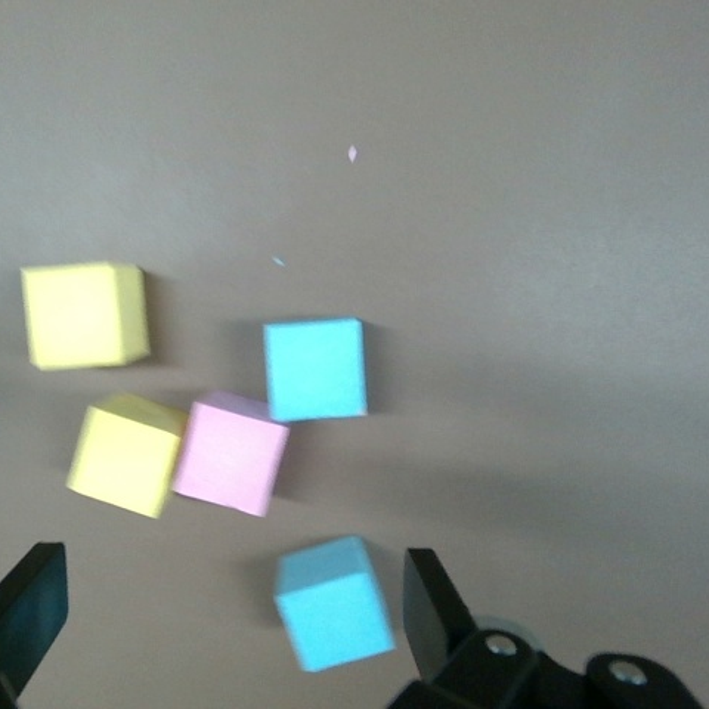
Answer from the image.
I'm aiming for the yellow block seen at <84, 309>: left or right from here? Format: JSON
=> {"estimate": "left"}
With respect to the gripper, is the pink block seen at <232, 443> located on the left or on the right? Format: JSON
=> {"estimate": "left"}
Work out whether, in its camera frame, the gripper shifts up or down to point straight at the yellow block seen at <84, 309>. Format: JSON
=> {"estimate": "up"}
